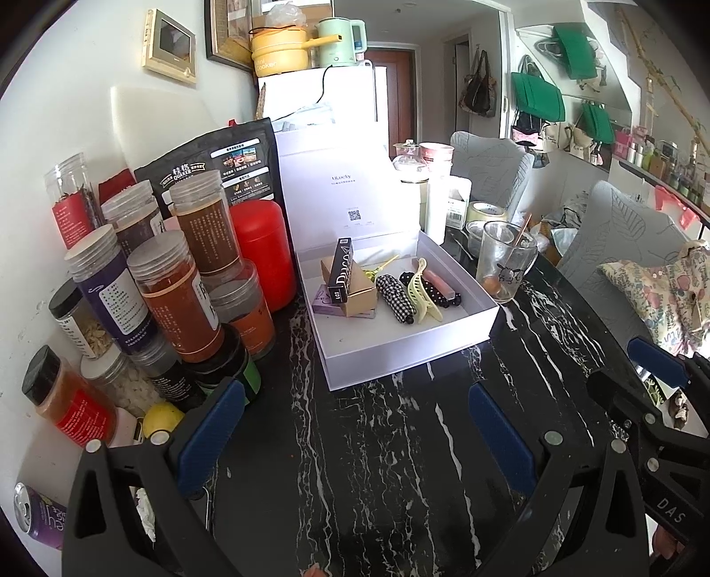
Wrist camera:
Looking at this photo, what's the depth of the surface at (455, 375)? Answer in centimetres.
In camera coordinates, the surface at (455, 375) has a depth of 30.4 cm.
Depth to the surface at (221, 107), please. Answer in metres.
Looking through the camera, the surface at (221, 107) is about 0.618 m away.
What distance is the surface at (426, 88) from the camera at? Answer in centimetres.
Looking through the camera, the surface at (426, 88) is about 267.4 cm away.
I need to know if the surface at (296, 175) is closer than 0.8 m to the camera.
Yes.
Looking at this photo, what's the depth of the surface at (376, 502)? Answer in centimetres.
The estimated depth of the surface at (376, 502) from the camera is 20.0 cm.
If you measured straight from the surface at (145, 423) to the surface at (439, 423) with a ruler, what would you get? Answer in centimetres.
The distance separating the surface at (145, 423) and the surface at (439, 423) is roughly 31.9 cm.
